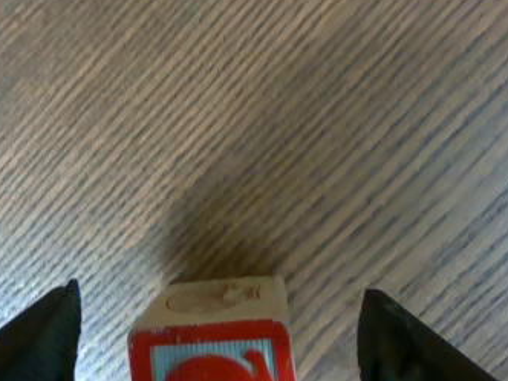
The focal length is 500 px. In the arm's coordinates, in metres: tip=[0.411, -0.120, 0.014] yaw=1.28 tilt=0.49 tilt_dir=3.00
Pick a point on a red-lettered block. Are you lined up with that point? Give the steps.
Red-lettered block: at (211, 360)
Going straight down, the gripper lands at: (217, 312)
Error right in the image ≈ -0.001 m
Error up in the image ≈ -0.007 m
Image right, in the arm's axes = (cos(yaw), sin(yaw)) = (cos(1.28), sin(1.28)) = (0.287, 0.958)
Image up, in the arm's axes = (-sin(yaw), cos(yaw)) = (-0.958, 0.287)
Move = error right × image right + error up × image up = -0.001 × (0.287, 0.958) + (-0.007) × (-0.958, 0.287) = (0.006, -0.003) m
Goal = tip + move = (0.411, -0.120) + (0.006, -0.003) = (0.417, -0.123) m
Length of the move = √(0.006² + (-0.003)²) = 0.007 m
Lined up (within 0.02 m)? 0.007 < 0.02, so yes
